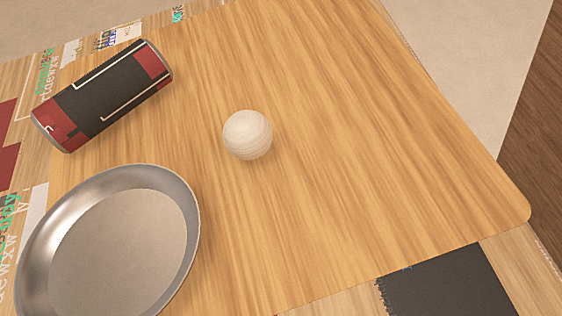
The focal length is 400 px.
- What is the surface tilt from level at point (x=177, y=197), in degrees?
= 30
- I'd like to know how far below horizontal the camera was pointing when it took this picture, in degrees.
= 52
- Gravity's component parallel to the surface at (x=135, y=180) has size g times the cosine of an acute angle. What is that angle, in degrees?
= 57
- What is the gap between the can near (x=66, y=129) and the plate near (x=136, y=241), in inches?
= 2.0
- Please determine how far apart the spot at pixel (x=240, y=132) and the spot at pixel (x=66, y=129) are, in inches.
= 7.0
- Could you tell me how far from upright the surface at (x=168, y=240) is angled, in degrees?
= 90
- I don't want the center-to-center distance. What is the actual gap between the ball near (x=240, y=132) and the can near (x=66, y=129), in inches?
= 4.3
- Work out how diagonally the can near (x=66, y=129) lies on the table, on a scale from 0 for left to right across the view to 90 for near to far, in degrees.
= 41
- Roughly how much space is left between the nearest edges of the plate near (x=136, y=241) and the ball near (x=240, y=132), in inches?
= 1.7
